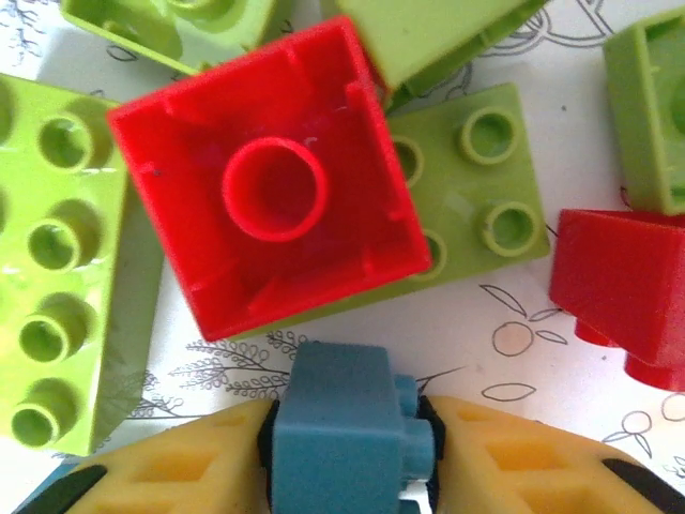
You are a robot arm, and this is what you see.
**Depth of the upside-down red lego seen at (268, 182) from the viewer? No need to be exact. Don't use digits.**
six centimetres

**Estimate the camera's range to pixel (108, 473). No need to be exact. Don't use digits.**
six centimetres

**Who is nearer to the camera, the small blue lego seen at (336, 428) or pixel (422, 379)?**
the small blue lego seen at (336, 428)

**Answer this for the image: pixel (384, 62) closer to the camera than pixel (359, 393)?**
yes

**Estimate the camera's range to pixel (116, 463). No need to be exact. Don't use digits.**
six centimetres

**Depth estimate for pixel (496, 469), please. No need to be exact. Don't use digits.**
six centimetres

